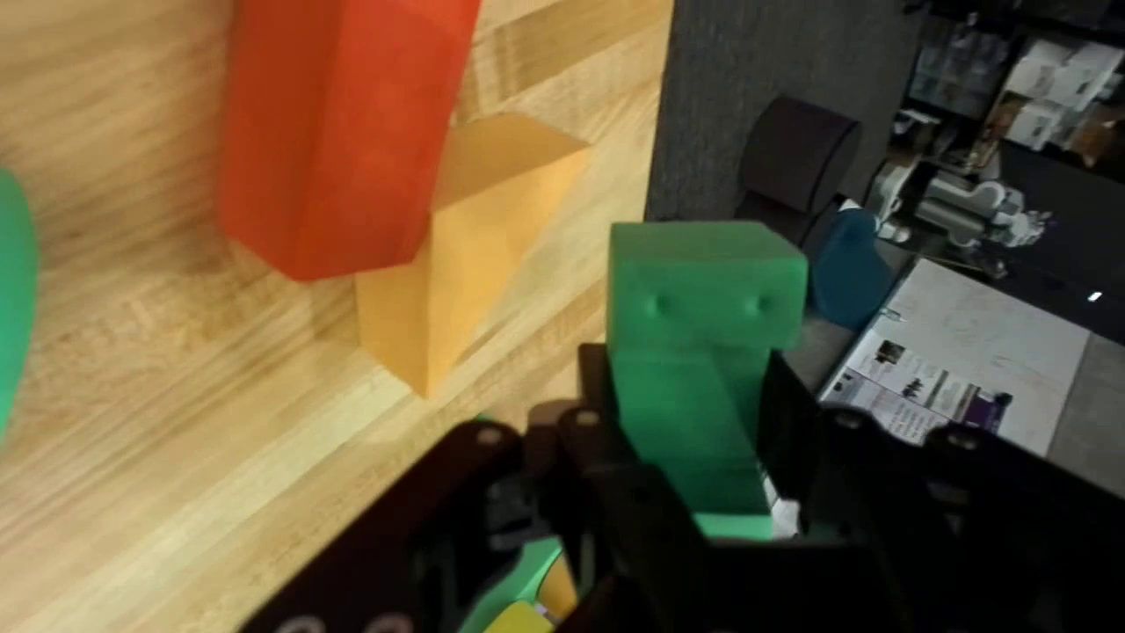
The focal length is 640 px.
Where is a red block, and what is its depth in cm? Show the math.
Position in the image: (344, 140)
Edge pixels: (223, 123), (442, 146)
Apparent size = √((442 - 223)² + (146 - 123)²) = 220 px
True size ≈ 4.9 cm
Distance from the camera = focal length × true size / apparent size = 640 × 4.9 / 220 = 14.3 cm
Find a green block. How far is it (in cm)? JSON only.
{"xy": [708, 289], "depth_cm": 13.7}
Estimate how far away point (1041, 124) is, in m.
4.873
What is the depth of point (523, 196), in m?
0.200
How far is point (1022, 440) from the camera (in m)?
3.734
